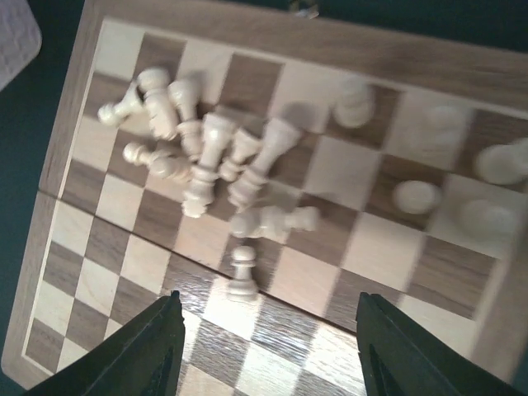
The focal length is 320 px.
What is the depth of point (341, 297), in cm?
16.0
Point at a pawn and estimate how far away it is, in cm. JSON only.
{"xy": [242, 290], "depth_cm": 16.2}
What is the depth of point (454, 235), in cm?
14.4
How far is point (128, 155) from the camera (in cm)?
18.1
